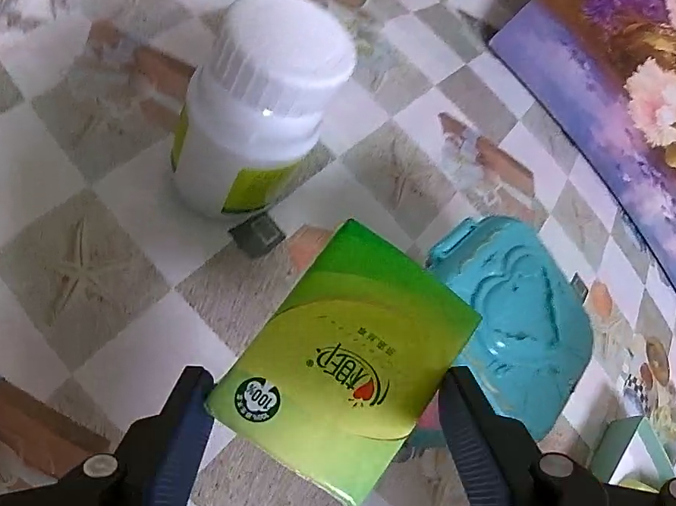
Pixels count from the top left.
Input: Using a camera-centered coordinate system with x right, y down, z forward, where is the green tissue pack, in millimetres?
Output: [5, 27, 111]
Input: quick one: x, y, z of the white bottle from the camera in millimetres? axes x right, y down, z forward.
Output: [-22, -50, 159]
